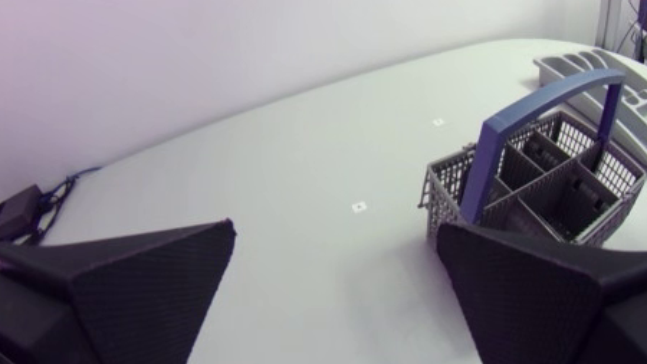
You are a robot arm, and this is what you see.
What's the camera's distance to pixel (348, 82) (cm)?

71.1 cm

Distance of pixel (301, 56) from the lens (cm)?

67.5 cm

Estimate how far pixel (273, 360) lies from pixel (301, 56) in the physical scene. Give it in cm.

59.1 cm

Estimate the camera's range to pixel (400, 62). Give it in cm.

76.8 cm

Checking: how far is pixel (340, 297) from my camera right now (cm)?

34.7 cm

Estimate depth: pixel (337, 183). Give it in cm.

48.0 cm

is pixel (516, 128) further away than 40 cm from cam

no

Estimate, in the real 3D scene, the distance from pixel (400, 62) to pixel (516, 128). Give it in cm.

63.7 cm

